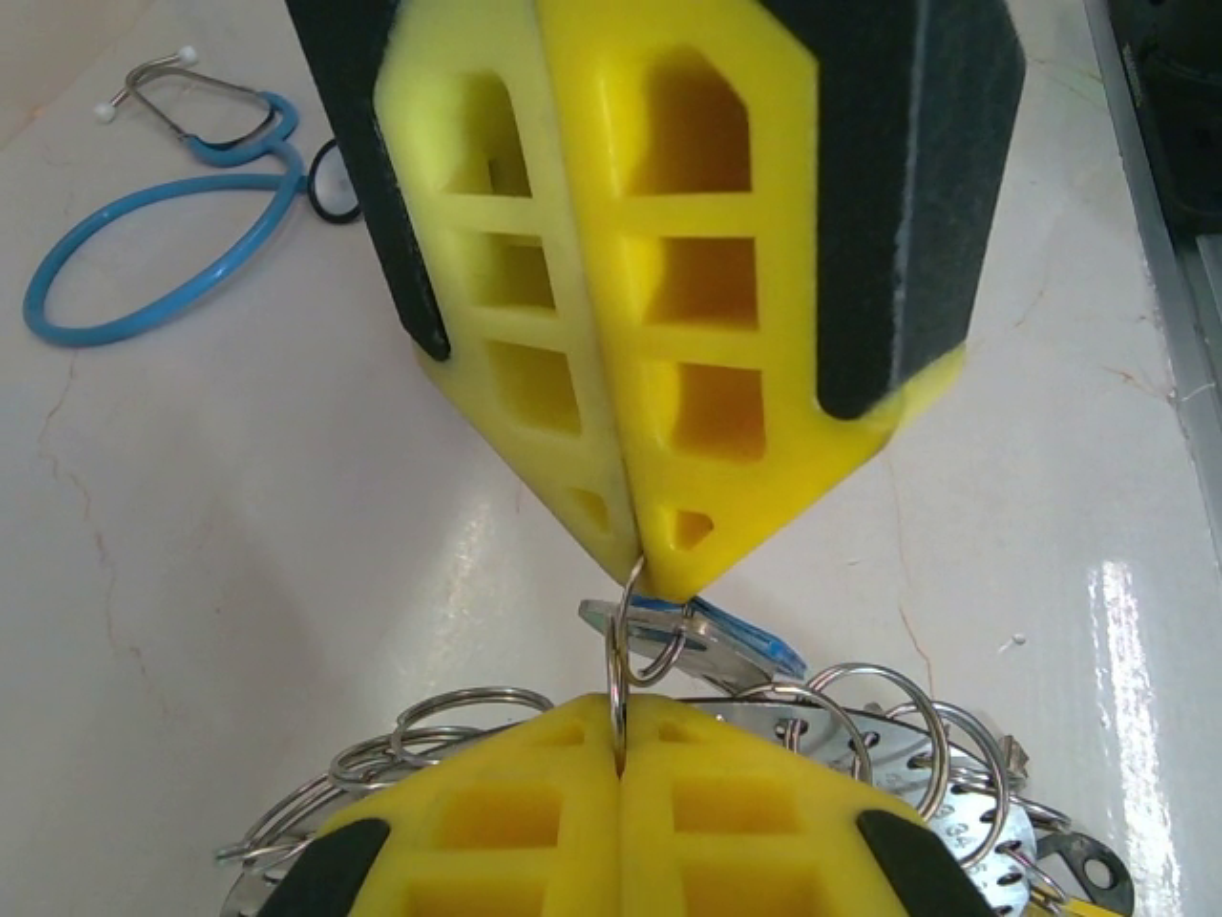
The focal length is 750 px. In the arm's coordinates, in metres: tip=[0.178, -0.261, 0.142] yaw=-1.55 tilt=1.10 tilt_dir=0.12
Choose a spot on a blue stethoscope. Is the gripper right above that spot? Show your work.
Blue stethoscope: pixel (329, 190)
Going straight down, the gripper lands at: (729, 879)
Gap right in the picture ~ -0.181 m
Gap up in the picture ~ 0.332 m
Picture right, in the arm's axes = (cos(yaw), sin(yaw)) = (cos(-1.55), sin(-1.55)) = (0.021, -1.000)
Picture up, in the arm's axes = (-sin(yaw), cos(yaw)) = (1.000, 0.021)
Move = gap right * picture right + gap up * picture up = -0.181 * (0.021, -1.000) + 0.332 * (1.000, 0.021) = (0.328, 0.188) m
Target = tip + move = (0.178, -0.261) + (0.328, 0.188) = (0.506, -0.073) m
Distance to move = sqrt(0.328**2 + 0.188**2) = 0.378 m
Lined up (within 0.02 m)? 0.378 >= 0.02, so no
